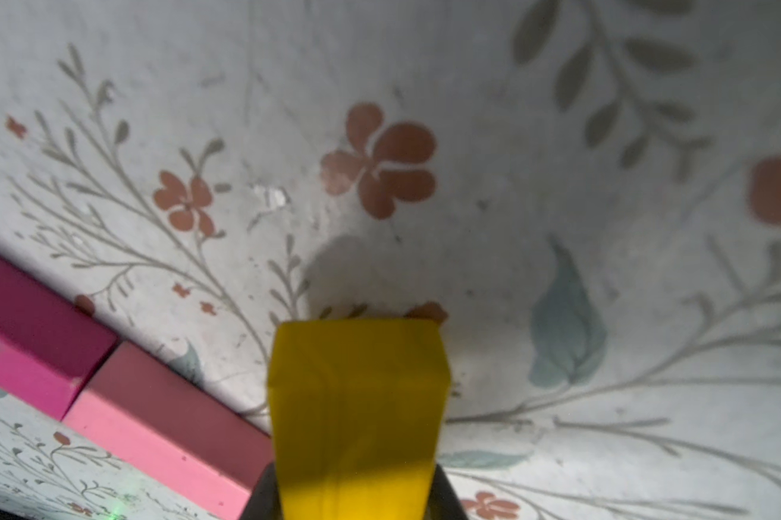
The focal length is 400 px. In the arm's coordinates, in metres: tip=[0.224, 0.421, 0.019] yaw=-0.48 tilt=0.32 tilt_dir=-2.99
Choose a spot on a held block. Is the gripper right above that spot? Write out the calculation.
Held block: pixel (355, 432)
Going straight down, the gripper lands at: (361, 483)
Offset right in the image ≈ 0.001 m
Offset up in the image ≈ 0.035 m
Image right, in the arm's axes = (cos(yaw), sin(yaw)) = (cos(-0.48), sin(-0.48)) = (0.887, -0.462)
Image up, in the arm's axes = (-sin(yaw), cos(yaw)) = (0.462, 0.887)
Move = offset right * image right + offset up * image up = 0.001 * (0.887, -0.462) + 0.035 * (0.462, 0.887) = (0.017, 0.031) m
Target = tip + move = (0.224, 0.421) + (0.017, 0.031) = (0.241, 0.452) m
Distance to move = sqrt(0.017^2 + 0.031^2) = 0.035 m
Lined up (within 0.02 m)? 0.035 >= 0.02, so no
